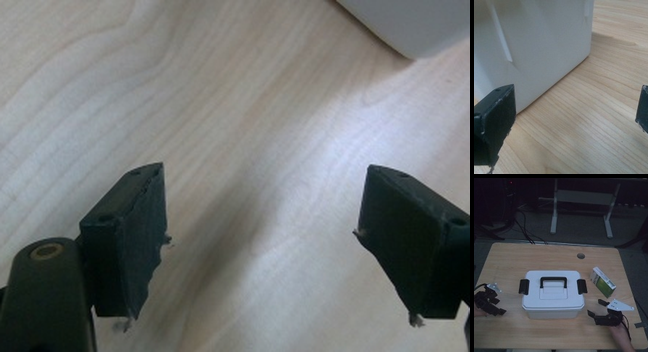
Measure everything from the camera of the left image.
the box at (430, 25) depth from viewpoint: 0.140 meters.
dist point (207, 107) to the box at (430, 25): 0.107 meters.
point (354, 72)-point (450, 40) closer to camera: Point (450, 40).
